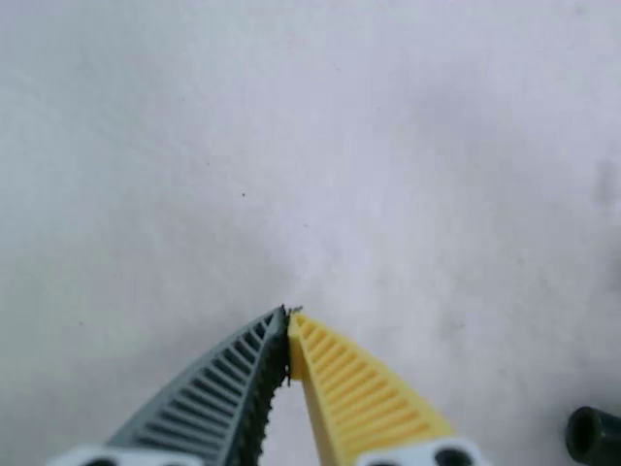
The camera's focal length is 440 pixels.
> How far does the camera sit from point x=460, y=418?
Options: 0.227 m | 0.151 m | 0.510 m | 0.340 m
0.151 m
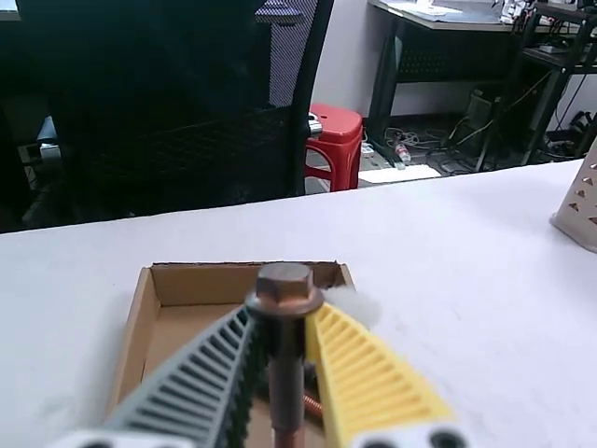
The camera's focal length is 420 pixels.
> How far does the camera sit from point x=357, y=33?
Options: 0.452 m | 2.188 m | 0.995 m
2.188 m
